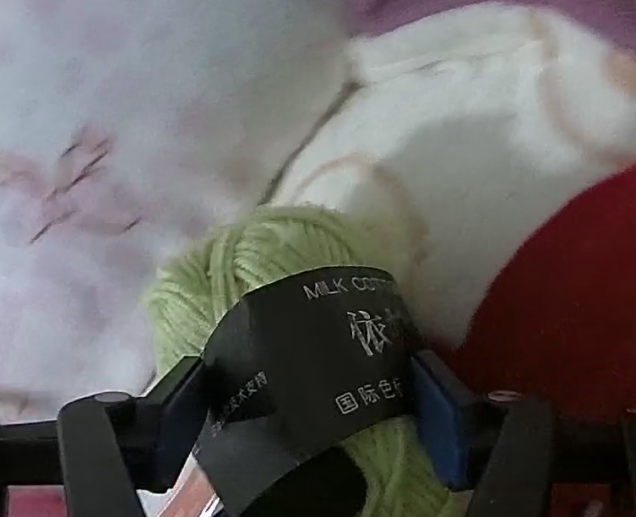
how far is the pink-checked pillow seen at [37, 1] from pixel [395, 369] in real life
In centimetres, please. Leave out the unit.

19.0

Is pixel [321, 291] further away from the camera than the pink-checked pillow seen at [37, 1]? Yes or no?

no

Depth check: which is nearer the camera, pixel [633, 165] or pixel [57, 367]?

pixel [633, 165]

Straight-line distance, pixel [57, 367] to pixel [269, 389] (centimetres)? Leave out the unit.

25.2

Depth reading at pixel [183, 91] (centimetres)? Leave out the unit.

22.7

Order pixel [395, 369] and pixel [283, 178] by distance to the camera: which is closest?

pixel [395, 369]

Tell me the distance between pixel [283, 178] and pixel [633, 165]. In centimetres, please. Leave out the unit.

15.5

